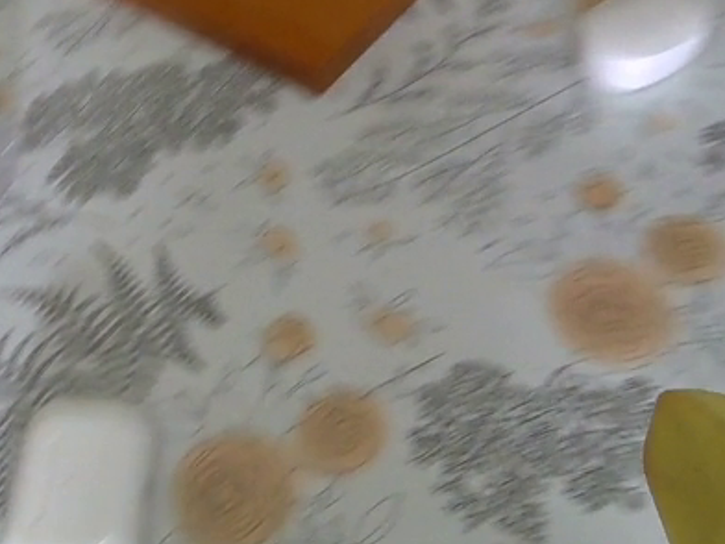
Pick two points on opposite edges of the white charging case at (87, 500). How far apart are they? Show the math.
Actual span ≈ 4.3 cm
Edge pixels: (12, 488), (147, 510)
Span in the image = √((147 - 12)² + (510 - 488)²) = 137 px
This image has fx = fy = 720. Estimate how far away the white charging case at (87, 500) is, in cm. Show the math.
Depth = focal length · actual span / span in the image = 720 · 4.3 / 137 = 22.6 cm
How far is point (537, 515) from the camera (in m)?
0.22
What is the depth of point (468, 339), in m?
0.26
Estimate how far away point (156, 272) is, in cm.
29.5
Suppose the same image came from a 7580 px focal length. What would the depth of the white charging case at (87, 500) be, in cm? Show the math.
Depth = focal length · actual span / span in the image = 7580 · 4.3 / 137 = 237.9 cm
